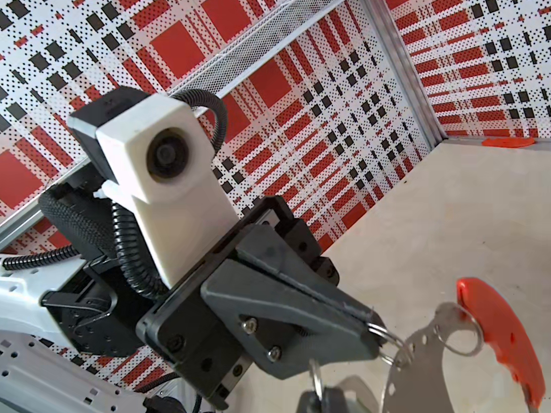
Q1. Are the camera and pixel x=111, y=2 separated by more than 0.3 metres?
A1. yes

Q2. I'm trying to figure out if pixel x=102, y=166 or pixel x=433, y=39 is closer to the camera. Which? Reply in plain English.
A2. Pixel x=102, y=166 is closer to the camera.

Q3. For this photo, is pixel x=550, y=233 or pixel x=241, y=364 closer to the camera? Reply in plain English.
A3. pixel x=241, y=364

